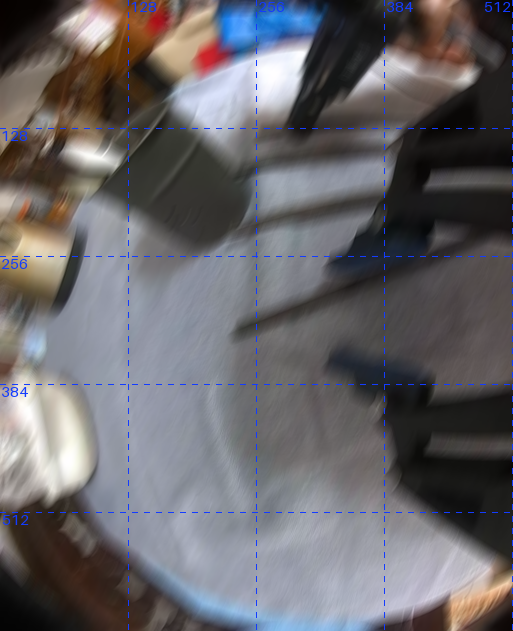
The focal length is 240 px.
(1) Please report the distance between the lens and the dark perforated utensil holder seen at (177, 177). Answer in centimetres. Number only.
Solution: 10.8
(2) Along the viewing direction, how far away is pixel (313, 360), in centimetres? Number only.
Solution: 12.6
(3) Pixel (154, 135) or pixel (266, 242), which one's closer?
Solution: pixel (154, 135)
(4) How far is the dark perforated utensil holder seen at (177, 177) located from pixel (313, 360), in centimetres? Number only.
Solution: 12.3
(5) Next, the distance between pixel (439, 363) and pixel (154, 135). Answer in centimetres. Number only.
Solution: 18.0
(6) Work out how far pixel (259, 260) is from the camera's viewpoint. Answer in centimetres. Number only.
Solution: 15.1
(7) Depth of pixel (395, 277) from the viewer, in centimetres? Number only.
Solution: 11.6
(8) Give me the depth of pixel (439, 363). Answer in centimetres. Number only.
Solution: 9.9
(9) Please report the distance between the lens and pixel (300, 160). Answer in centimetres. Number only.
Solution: 15.3
